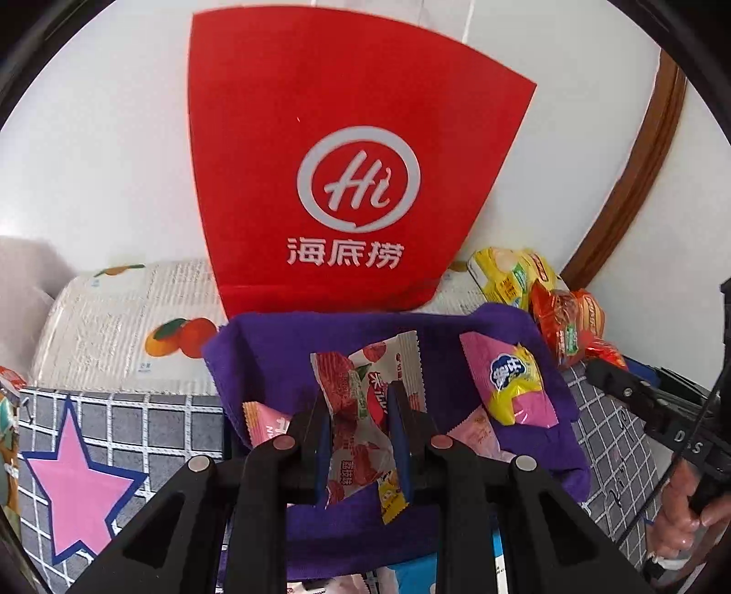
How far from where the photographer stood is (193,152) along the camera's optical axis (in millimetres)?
128

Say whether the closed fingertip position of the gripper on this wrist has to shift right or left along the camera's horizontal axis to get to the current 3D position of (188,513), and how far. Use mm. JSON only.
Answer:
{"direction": "left", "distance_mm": 40}

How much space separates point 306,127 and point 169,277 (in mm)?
257

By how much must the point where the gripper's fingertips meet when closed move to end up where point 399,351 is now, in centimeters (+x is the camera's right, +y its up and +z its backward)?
(1.9, 1.8, -0.4)

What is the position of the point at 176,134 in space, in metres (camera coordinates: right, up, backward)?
(-0.184, 0.183, -0.190)

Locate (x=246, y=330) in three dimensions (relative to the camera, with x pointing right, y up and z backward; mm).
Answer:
(-98, -11, -227)

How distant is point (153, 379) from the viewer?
20.6 centimetres

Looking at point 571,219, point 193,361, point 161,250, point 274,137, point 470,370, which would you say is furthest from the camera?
point 571,219

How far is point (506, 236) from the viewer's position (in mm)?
419

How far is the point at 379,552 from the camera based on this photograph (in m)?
0.143

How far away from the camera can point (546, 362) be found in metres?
0.270

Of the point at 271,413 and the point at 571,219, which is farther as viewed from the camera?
the point at 571,219

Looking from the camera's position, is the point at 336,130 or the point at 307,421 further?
the point at 336,130

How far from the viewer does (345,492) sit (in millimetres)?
110

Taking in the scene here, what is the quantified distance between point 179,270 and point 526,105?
1.278 ft

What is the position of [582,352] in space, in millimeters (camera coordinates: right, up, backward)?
(315, -49, -305)

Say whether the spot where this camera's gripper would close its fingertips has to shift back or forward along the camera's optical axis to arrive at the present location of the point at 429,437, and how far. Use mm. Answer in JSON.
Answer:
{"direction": "back", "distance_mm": 51}

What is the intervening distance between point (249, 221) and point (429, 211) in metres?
0.135

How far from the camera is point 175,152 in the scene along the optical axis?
205 millimetres

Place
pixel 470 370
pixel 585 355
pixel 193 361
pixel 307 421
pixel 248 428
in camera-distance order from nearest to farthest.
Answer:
pixel 307 421
pixel 248 428
pixel 193 361
pixel 470 370
pixel 585 355

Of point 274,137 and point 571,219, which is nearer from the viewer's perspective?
point 274,137

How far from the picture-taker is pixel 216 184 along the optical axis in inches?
5.97

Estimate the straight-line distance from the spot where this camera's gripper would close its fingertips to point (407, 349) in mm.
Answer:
31

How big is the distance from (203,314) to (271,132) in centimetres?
20.5

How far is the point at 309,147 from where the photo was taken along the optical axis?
5.75 inches

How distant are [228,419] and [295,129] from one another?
0.196 meters

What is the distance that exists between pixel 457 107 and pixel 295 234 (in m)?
0.148
